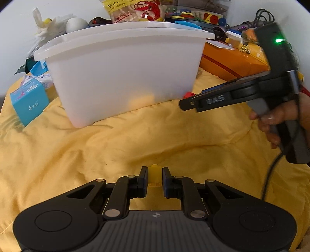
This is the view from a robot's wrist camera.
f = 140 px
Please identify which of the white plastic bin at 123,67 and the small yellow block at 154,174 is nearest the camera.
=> small yellow block
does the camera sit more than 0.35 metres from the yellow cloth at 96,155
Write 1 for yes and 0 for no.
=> 0
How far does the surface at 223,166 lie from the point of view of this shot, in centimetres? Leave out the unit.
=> 18.1
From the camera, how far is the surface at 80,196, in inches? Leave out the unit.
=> 3.1
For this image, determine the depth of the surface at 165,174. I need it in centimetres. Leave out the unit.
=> 11.8
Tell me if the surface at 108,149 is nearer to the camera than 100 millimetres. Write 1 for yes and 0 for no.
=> 0
